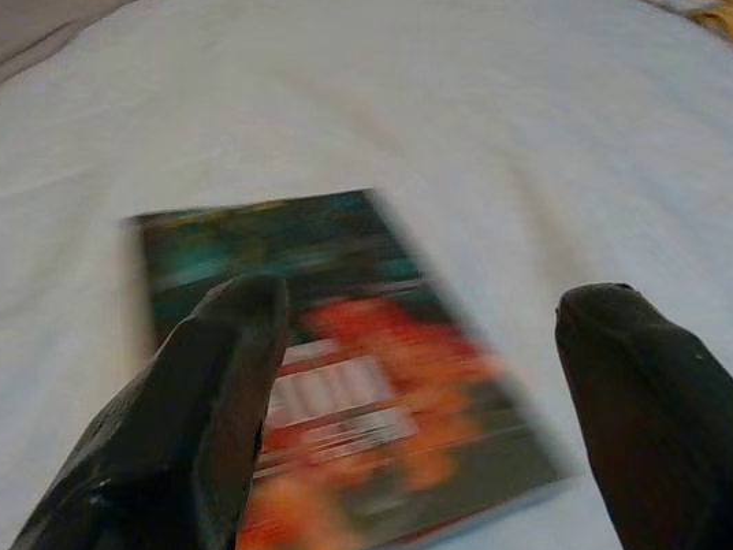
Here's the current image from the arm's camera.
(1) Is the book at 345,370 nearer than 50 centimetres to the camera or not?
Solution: yes
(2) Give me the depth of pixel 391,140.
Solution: About 43.9 centimetres.
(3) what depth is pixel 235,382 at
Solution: 7.0 centimetres or so.
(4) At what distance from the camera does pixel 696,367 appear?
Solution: The depth is 6.9 centimetres.
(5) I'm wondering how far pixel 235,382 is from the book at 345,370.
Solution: Best guess: 17.2 centimetres.
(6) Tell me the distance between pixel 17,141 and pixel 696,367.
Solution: The distance is about 47.1 centimetres.
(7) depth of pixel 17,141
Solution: Estimated at 41.3 centimetres.
